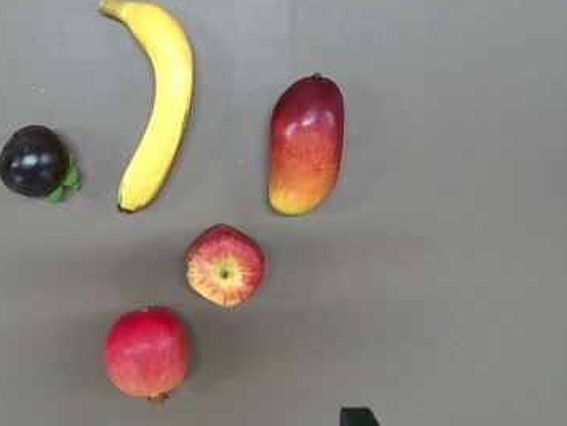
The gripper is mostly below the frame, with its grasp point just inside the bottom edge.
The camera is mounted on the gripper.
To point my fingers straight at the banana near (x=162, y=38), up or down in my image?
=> Up.
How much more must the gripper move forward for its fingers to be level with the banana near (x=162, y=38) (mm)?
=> 369 millimeters.
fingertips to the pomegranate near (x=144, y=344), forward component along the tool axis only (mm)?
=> 364 millimeters.
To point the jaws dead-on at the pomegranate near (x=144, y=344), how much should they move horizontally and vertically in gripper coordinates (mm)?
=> 40 millimeters to the left, 103 millimeters down.
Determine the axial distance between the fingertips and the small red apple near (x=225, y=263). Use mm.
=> 356 millimeters.
